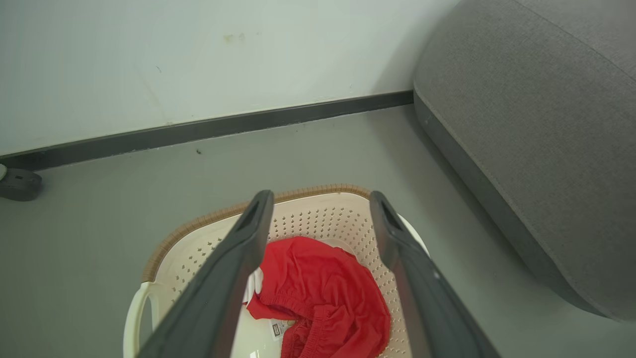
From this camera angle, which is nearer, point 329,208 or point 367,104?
point 329,208

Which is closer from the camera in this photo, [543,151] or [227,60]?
[543,151]

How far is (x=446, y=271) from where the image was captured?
0.448m

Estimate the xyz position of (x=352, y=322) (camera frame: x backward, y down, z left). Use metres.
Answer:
(-0.342, 0.190, -0.048)

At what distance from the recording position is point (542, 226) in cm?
35.9

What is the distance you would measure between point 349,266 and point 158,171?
0.409 m

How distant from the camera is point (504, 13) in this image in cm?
34.9

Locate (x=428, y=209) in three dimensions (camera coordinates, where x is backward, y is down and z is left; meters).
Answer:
(-0.510, 0.039, -0.233)

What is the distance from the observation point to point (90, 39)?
31.2 centimetres

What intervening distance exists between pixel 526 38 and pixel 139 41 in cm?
56.5

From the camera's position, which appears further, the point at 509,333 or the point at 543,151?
the point at 509,333

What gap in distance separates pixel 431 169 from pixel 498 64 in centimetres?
24.9

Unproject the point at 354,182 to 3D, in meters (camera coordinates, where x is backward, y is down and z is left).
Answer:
(-0.514, -0.017, -0.076)

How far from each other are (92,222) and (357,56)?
58.9cm

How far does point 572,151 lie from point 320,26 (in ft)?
1.394

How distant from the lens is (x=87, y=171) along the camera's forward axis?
1.467ft

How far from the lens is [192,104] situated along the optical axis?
0.452 metres

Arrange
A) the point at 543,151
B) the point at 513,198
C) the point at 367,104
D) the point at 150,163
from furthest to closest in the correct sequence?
the point at 367,104 > the point at 150,163 > the point at 513,198 > the point at 543,151

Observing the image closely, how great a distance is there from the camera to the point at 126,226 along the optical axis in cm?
40.8

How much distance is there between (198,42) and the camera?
36.8 cm

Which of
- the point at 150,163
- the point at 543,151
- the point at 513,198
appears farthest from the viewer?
the point at 150,163

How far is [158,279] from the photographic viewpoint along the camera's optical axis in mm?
246

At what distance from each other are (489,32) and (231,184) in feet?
1.699
